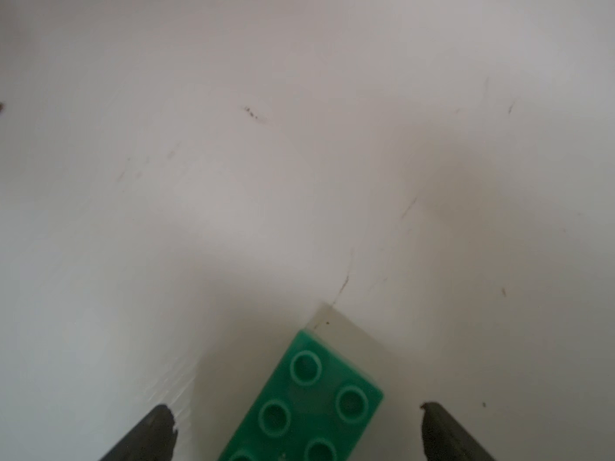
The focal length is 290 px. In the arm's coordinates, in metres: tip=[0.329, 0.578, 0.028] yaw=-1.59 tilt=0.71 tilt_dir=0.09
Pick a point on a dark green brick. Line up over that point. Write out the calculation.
Dark green brick: pixel (293, 455)
Where the gripper would land: (290, 426)
Offset right in the image ≈ 0.002 m
Offset up in the image ≈ -0.005 m
Image right, in the arm's axes = (cos(yaw), sin(yaw)) = (cos(-1.59), sin(-1.59)) = (-0.019, -1.000)
Image up, in the arm's axes = (-sin(yaw), cos(yaw)) = (1.000, -0.019)
Move = offset right × image right + offset up × image up = 0.002 × (-0.019, -1.000) + (-0.005) × (1.000, -0.019) = (-0.005, -0.002) m
Goal = tip + move = (0.329, 0.578) + (-0.005, -0.002) = (0.324, 0.576) m
Distance to move = √((-0.005)² + (-0.002)²) = 0.005 m
Lined up to begin with (within 0.02 m)? 0.005 < 0.02, so yes
